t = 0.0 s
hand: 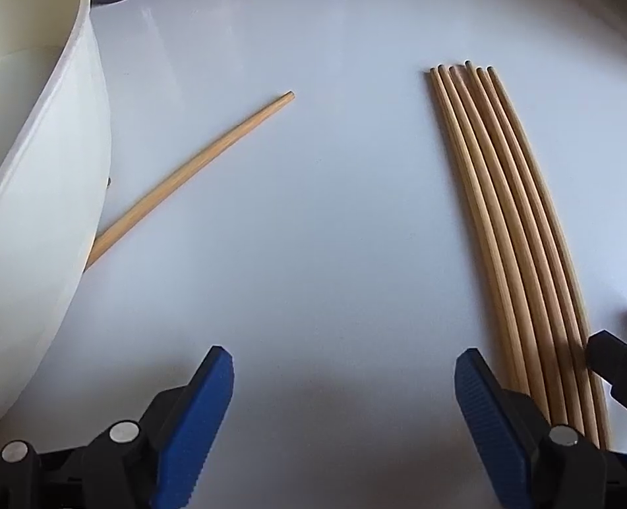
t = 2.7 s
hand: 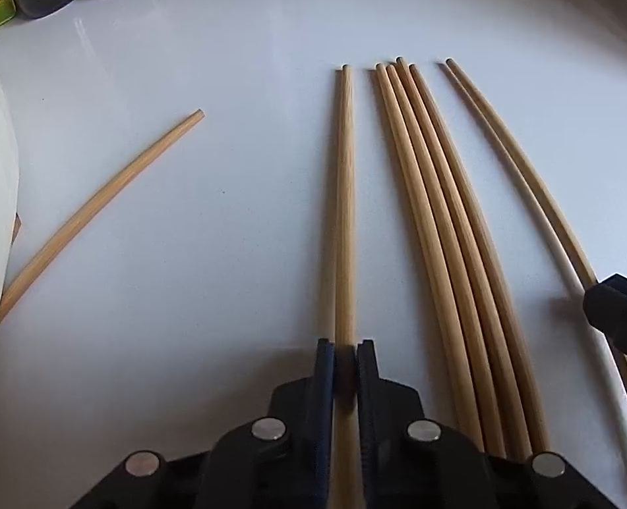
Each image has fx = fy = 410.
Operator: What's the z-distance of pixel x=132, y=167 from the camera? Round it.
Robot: 6 inches
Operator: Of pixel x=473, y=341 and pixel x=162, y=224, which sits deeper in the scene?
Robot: pixel x=162, y=224
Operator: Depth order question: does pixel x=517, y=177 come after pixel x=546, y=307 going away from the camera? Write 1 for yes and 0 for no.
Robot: 1
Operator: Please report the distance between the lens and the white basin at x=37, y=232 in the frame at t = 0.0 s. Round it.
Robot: 4 inches
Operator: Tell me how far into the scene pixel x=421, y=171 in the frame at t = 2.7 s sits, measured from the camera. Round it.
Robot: 6 inches
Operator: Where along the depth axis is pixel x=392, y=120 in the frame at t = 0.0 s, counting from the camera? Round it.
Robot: 8 inches
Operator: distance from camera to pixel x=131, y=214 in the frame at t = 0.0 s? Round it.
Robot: 7 inches
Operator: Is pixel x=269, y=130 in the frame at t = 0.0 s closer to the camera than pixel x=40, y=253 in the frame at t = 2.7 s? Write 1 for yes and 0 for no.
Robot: 0
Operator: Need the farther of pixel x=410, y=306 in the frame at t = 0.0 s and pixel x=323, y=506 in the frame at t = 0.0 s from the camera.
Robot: pixel x=410, y=306 in the frame at t = 0.0 s
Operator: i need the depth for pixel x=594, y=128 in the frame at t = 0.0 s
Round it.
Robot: 8 inches
